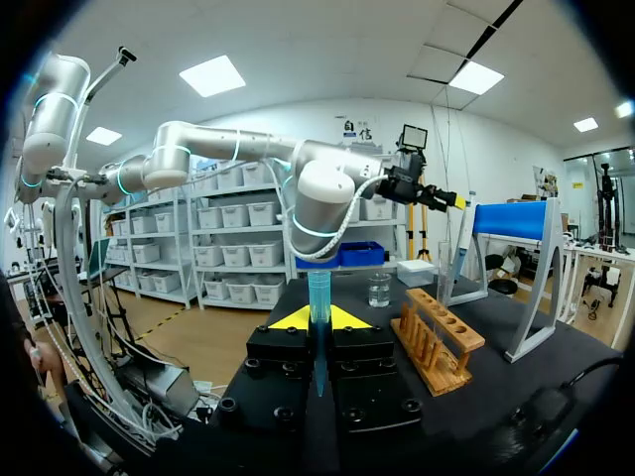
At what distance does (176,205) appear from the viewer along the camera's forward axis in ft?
6.651

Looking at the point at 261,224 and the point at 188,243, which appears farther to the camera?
the point at 188,243

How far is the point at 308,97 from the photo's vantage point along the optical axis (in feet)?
7.837

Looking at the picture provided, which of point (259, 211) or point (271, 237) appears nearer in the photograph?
point (259, 211)

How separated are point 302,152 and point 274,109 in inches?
102.92

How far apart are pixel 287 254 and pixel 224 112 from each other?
89.40 inches

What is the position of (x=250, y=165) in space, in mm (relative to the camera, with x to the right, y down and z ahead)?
(-725, -676, 1979)

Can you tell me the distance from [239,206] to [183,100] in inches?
68.26

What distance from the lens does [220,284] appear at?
6.951 ft

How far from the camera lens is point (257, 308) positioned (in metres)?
2.230

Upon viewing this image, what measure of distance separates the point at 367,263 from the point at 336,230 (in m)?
1.639

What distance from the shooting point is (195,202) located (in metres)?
2.422

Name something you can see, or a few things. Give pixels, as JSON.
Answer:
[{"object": "clear bluish test tube", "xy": [318, 317]}, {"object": "beaker", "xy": [379, 290]}, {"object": "rack", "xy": [437, 337]}]

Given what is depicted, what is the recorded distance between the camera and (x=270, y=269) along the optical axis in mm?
2045

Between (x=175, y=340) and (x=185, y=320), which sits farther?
(x=185, y=320)

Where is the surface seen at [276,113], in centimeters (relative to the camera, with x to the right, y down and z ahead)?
(-61.5, -159.9, 247.8)

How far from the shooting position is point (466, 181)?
2.398 m

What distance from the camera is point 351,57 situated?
1554 millimetres
